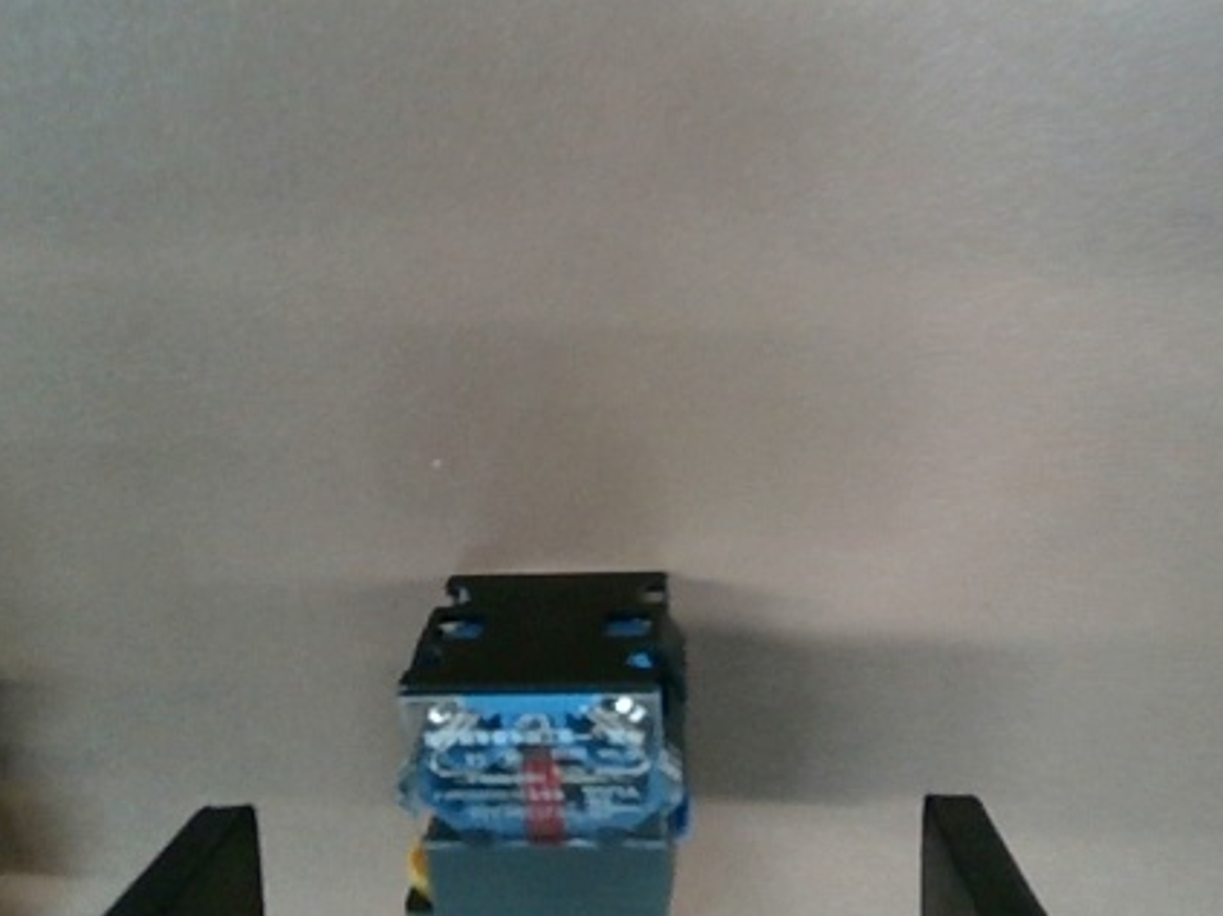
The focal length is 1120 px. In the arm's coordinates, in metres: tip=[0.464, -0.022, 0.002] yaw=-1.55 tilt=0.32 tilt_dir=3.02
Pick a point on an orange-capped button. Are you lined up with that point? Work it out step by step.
Orange-capped button: pixel (547, 764)
Going straight down, the gripper lands at: (598, 826)
Error right in the image ≈ -0.004 m
Error up in the image ≈ 0.024 m
Image right, in the arm's axes = (cos(yaw), sin(yaw)) = (cos(-1.55), sin(-1.55)) = (0.021, -1.000)
Image up, in the arm's axes = (-sin(yaw), cos(yaw)) = (1.000, 0.021)
Move = error right × image right + error up × image up = -0.004 × (0.021, -1.000) + 0.024 × (1.000, 0.021) = (0.024, 0.005) m
Goal = tip + move = (0.464, -0.022) + (0.024, 0.005) = (0.488, -0.017) m
Length of the move = √(0.024² + 0.005²) = 0.025 m
Lined up (within 0.02 m)? 0.025 ≥ 0.02, so no
